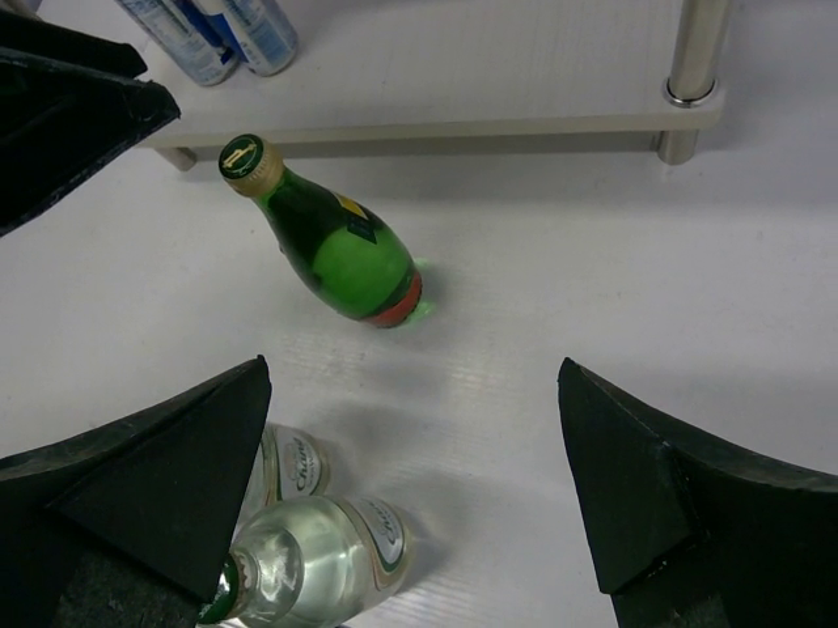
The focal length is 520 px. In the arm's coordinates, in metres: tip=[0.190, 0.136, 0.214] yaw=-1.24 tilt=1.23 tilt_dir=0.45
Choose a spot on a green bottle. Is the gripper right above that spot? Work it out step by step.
Green bottle: pixel (342, 249)
Going straight down, the gripper lands at: (525, 440)
Gap right in the picture ≈ -0.081 m
Gap up in the picture ≈ 0.099 m
Picture right, in the arm's axes = (cos(yaw), sin(yaw)) = (cos(-1.24), sin(-1.24)) = (0.325, -0.946)
Picture up, in the arm's axes = (-sin(yaw), cos(yaw)) = (0.946, 0.325)
Move = gap right × picture right + gap up × picture up = -0.081 × (0.325, -0.946) + 0.099 × (0.946, 0.325) = (0.067, 0.109) m
Target = tip + move = (0.190, 0.136) + (0.067, 0.109) = (0.257, 0.245) m
Length of the move = √(0.067² + 0.109²) = 0.128 m
Lined up (within 0.02 m)? 0.128 ≥ 0.02, so no
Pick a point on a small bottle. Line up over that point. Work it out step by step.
Small bottle: pixel (316, 561)
Going straight down, the gripper lands at: (525, 440)
Gap right in the picture ≈ -0.078 m
Gap up in the picture ≈ -0.063 m
Picture right, in the arm's axes = (cos(yaw), sin(yaw)) = (cos(-1.24), sin(-1.24)) = (0.325, -0.946)
Picture up, in the arm's axes = (-sin(yaw), cos(yaw)) = (0.946, 0.325)
Move = gap right × picture right + gap up × picture up = -0.078 × (0.325, -0.946) + (-0.063) × (0.946, 0.325) = (-0.085, 0.053) m
Target = tip + move = (0.190, 0.136) + (-0.085, 0.053) = (0.105, 0.189) m
Length of the move = √((-0.085)² + 0.053²) = 0.100 m
Lined up already (within 0.02 m)? 0.100 ≥ 0.02, so no
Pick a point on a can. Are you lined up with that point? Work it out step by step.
Can: pixel (176, 25)
Going straight down, the gripper lands at: (525, 440)
Gap right in the picture ≈ -0.234 m
Gap up in the picture ≈ 0.309 m
Picture right, in the arm's axes = (cos(yaw), sin(yaw)) = (cos(-1.24), sin(-1.24)) = (0.325, -0.946)
Picture up, in the arm's axes = (-sin(yaw), cos(yaw)) = (0.946, 0.325)
Move = gap right × picture right + gap up × picture up = -0.234 × (0.325, -0.946) + 0.309 × (0.946, 0.325) = (0.216, 0.322) m
Target = tip + move = (0.190, 0.136) + (0.216, 0.322) = (0.406, 0.458) m
Length of the move = √(0.216² + 0.322²) = 0.388 m
Lined up (within 0.02 m)? 0.388 ≥ 0.02, so no
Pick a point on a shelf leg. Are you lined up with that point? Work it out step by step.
Shelf leg: pixel (694, 84)
Going straight down, the gripper lands at: (525, 440)
Gap right in the picture ≈ 0.122 m
Gap up in the picture ≈ 0.192 m
Picture right, in the arm's axes = (cos(yaw), sin(yaw)) = (cos(-1.24), sin(-1.24)) = (0.325, -0.946)
Picture up, in the arm's axes = (-sin(yaw), cos(yaw)) = (0.946, 0.325)
Move = gap right × picture right + gap up × picture up = 0.122 × (0.325, -0.946) + 0.192 × (0.946, 0.325) = (0.221, -0.053) m
Target = tip + move = (0.190, 0.136) + (0.221, -0.053) = (0.411, 0.083) m
Length of the move = √(0.221² + (-0.053)²) = 0.227 m
Lined up (within 0.02 m)? 0.227 ≥ 0.02, so no
